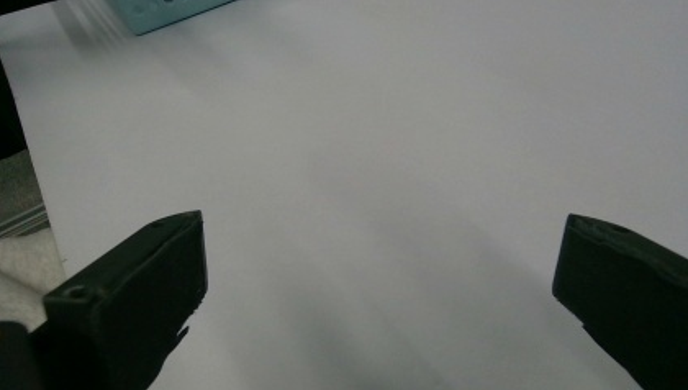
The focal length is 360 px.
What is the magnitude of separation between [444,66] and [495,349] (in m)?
0.207

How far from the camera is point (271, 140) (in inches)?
9.27

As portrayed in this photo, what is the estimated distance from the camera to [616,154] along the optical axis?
19.9cm

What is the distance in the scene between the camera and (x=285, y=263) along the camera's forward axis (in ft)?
0.580

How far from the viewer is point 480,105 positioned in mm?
237

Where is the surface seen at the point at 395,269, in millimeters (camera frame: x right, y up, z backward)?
(24, -35, -168)

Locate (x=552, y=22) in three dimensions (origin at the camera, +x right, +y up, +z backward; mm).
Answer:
(175, 145, -297)

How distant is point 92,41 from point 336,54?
0.254 meters

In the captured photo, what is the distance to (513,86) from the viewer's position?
24.7cm

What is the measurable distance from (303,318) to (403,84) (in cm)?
18.1

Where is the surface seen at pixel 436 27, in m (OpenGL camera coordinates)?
(0.081, 0.147, -0.310)

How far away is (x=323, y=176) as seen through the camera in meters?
0.211

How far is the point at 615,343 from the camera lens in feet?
0.237

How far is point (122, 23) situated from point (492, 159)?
0.397 m

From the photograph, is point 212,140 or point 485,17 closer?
point 212,140

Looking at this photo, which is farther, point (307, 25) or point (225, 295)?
point (307, 25)

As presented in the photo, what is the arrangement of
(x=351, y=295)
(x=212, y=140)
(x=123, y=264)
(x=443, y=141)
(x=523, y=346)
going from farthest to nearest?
1. (x=212, y=140)
2. (x=443, y=141)
3. (x=351, y=295)
4. (x=523, y=346)
5. (x=123, y=264)

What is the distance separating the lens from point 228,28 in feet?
1.130

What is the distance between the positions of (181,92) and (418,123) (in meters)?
0.188

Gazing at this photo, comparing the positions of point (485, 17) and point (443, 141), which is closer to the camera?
point (443, 141)

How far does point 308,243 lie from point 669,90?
0.818 feet

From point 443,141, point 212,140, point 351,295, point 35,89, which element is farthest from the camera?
point 35,89

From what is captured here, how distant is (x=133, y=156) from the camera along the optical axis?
0.238 meters
